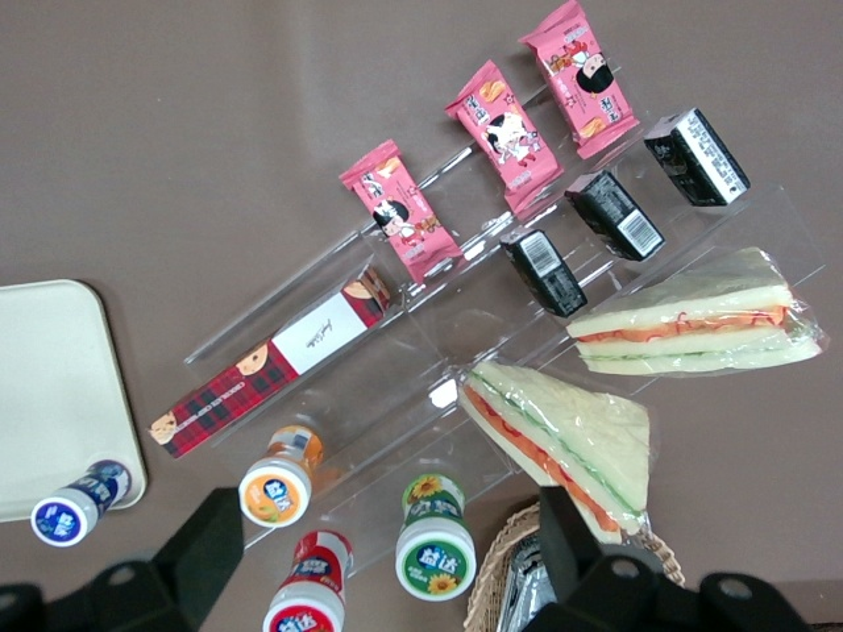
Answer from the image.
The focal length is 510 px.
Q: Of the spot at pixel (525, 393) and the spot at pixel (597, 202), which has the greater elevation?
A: spot at pixel (525, 393)
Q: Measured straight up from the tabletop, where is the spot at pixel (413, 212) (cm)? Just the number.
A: 6.7
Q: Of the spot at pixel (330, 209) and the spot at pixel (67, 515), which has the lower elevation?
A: spot at pixel (330, 209)
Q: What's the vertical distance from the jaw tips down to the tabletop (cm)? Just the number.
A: 39.0
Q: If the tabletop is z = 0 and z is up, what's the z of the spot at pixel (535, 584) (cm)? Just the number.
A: 8.9
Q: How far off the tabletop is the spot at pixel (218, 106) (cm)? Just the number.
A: 0.0
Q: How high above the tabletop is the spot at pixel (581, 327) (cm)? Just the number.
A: 16.6
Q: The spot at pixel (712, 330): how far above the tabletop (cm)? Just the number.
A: 22.7
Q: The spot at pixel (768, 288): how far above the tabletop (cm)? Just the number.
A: 24.7
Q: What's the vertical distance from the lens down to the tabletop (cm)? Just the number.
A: 53.1
